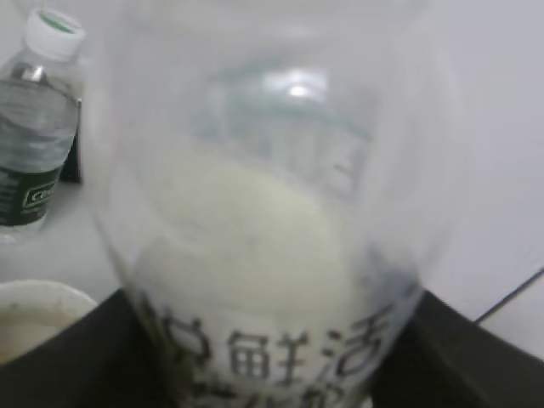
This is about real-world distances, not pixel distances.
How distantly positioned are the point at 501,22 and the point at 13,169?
0.336 metres

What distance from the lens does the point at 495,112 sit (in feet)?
0.963

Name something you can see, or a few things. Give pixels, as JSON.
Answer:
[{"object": "bottle", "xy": [272, 213]}]

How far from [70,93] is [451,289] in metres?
0.316

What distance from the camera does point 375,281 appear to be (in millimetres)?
98

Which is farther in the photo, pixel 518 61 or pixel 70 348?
pixel 518 61

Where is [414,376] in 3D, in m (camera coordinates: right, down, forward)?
(0.025, 0.034, 0.076)

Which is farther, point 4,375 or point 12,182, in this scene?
point 12,182

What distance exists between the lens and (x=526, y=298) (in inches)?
12.03

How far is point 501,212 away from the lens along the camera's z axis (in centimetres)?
30.3

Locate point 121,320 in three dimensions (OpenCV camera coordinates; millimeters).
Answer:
(-29, 25, 79)

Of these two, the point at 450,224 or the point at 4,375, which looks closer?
the point at 4,375

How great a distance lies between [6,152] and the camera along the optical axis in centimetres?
26.9

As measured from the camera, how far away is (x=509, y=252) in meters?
0.305

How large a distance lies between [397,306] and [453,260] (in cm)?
26.9

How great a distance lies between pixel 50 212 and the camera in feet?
1.189

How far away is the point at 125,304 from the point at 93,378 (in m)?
0.024

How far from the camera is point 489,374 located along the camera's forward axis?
0.062 meters
